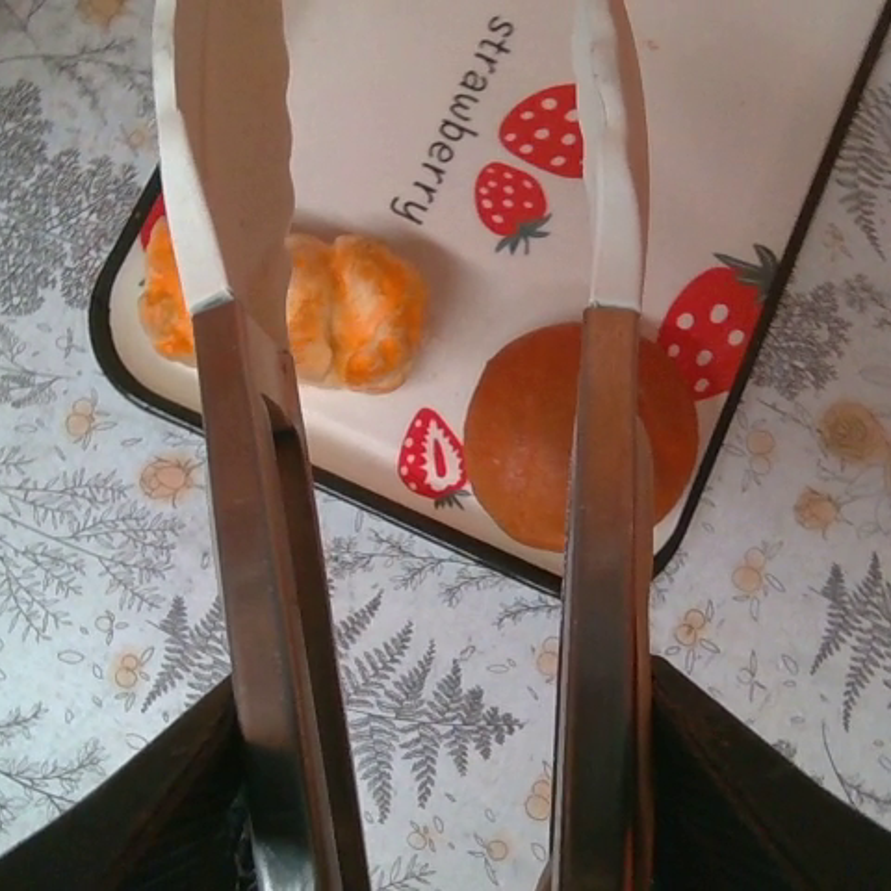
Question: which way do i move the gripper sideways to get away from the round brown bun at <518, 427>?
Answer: Left.

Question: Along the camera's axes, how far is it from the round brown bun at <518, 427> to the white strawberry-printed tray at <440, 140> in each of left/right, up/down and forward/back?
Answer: 2.8 centimeters to the left; 13.2 centimeters up; 5.7 centimeters forward.

